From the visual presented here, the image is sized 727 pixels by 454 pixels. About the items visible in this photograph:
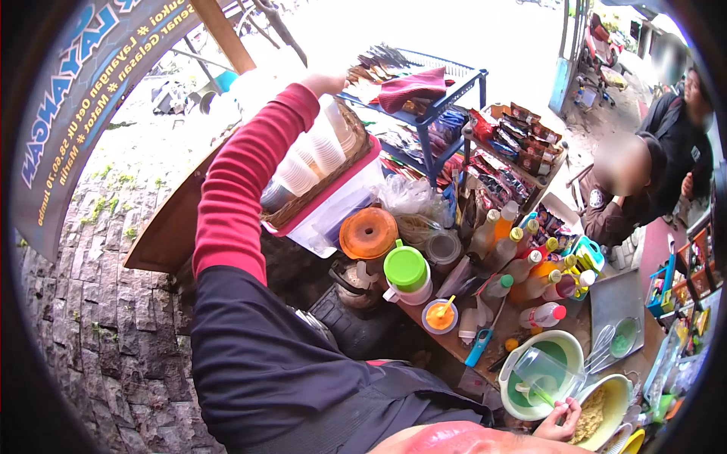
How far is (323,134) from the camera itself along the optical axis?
1.673 ft

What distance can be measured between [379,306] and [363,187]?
529 millimetres

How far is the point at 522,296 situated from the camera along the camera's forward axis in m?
0.52

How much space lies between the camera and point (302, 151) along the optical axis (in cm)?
52.6

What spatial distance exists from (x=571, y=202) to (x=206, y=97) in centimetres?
235.6

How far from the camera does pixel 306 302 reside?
4.221 feet

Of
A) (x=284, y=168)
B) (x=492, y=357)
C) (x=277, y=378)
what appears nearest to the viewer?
(x=277, y=378)

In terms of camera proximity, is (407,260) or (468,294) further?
(468,294)

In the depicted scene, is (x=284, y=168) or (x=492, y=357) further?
(x=492, y=357)

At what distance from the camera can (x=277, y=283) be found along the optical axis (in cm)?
103.2

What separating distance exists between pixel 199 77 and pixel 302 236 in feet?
6.43

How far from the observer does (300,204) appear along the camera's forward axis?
518 millimetres

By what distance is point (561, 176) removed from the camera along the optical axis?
30.31 inches

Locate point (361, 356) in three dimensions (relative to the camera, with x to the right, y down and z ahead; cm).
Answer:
(-5.1, 56.7, 84.9)

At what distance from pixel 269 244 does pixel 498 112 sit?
96.1 cm

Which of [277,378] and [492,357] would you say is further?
[492,357]

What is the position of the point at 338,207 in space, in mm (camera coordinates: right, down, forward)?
(-92, -33, 615)

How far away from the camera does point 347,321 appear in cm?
93.1

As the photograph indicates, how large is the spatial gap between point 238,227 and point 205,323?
4.12 inches

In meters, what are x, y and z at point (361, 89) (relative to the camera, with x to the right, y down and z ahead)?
(-0.029, -0.321, 0.513)

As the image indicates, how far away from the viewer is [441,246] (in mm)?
619

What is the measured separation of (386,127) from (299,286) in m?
0.96

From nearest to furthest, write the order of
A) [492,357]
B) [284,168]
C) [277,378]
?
[277,378], [284,168], [492,357]
